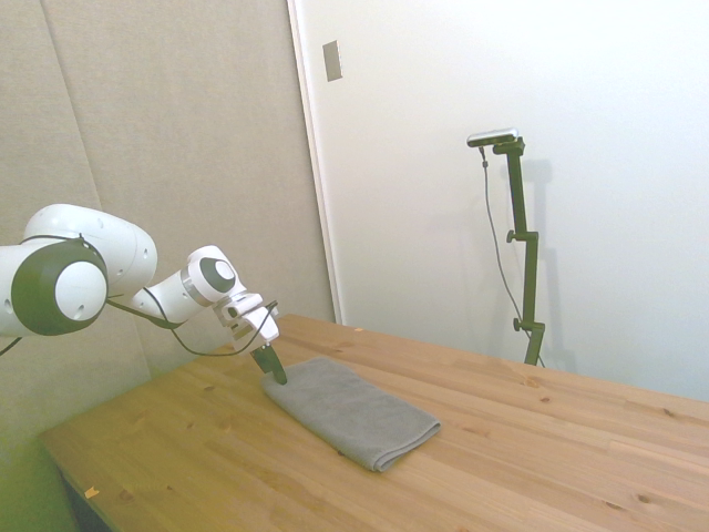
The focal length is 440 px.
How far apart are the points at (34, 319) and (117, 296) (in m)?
0.245
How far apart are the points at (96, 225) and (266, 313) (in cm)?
39.9
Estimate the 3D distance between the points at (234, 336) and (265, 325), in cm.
16.2
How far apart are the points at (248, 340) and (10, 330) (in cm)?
51.5
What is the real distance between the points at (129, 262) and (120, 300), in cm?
12.2
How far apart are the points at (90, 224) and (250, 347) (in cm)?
47.6
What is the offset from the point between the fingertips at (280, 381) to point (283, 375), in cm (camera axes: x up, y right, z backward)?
2.1, 0.9, 2.4
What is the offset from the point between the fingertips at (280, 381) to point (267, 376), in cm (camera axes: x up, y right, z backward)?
1.0, -3.2, -1.2
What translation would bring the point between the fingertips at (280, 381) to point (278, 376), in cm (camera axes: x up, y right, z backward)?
2.0, 0.0, 3.1
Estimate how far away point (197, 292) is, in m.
0.866
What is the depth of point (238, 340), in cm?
102.2
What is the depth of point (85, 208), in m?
0.608
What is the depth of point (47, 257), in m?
0.478
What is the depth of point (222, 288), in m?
0.884
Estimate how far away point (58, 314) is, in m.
0.480
